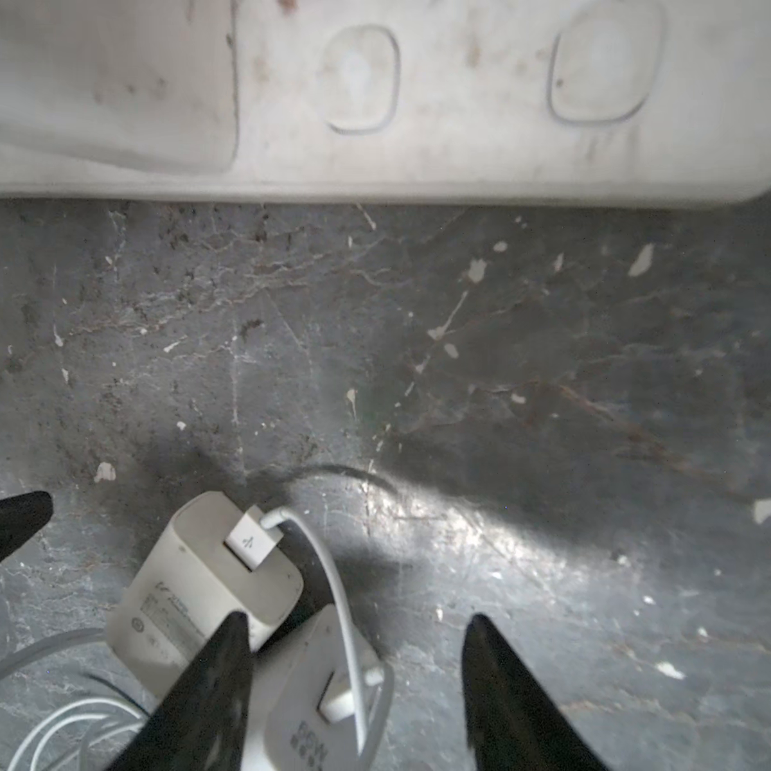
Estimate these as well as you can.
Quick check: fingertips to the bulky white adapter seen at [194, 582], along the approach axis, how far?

3.0 centimetres

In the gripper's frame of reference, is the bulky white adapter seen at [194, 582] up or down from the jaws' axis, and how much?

2.0 centimetres down

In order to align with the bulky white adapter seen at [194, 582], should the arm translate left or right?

Left

